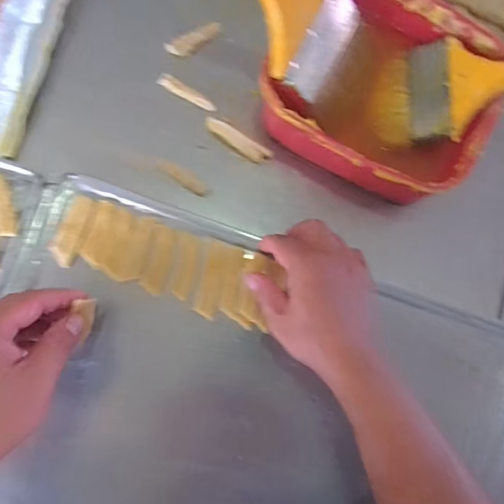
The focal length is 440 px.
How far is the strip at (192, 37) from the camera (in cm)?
42.0
